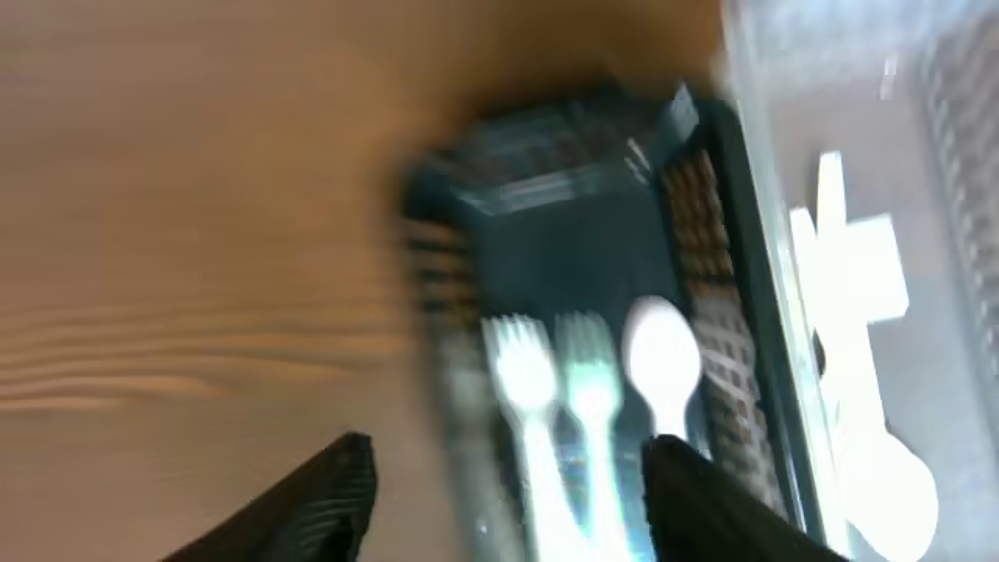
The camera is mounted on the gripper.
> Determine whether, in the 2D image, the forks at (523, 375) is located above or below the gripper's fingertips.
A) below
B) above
B
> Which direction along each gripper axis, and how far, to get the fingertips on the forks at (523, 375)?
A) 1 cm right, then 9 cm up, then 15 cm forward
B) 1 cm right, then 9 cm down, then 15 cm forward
B
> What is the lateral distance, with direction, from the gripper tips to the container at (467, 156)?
2 cm left.
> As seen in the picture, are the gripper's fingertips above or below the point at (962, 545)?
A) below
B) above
B
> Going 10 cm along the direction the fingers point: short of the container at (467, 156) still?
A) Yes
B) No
A
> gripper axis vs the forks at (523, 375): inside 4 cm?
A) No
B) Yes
A
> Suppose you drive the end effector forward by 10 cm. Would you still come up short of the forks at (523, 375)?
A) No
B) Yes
B
